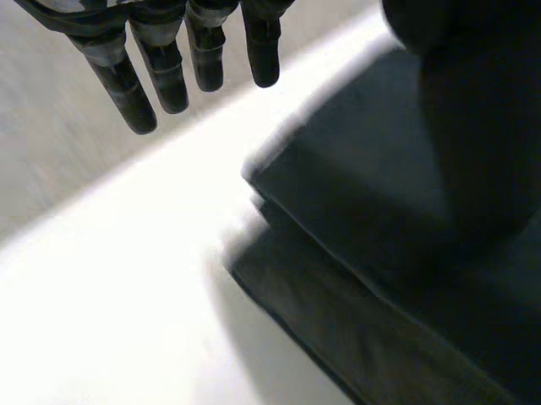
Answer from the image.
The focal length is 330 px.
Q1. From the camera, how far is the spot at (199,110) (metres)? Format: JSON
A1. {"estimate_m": 0.574}

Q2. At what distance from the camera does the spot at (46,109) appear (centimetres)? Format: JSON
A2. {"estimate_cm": 48.9}

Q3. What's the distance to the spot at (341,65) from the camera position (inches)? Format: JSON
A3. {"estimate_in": 26.1}

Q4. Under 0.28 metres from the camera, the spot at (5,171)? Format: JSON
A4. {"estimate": false}

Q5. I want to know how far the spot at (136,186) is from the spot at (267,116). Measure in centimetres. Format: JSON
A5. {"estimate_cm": 26.6}

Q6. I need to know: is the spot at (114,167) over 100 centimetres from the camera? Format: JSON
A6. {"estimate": false}

